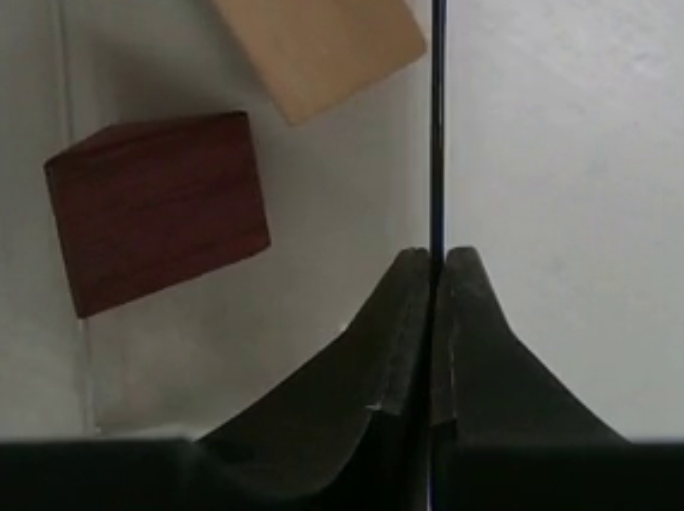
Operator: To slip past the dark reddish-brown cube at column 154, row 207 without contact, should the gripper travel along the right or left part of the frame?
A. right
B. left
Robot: A
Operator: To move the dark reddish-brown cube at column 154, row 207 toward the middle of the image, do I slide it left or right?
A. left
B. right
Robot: B
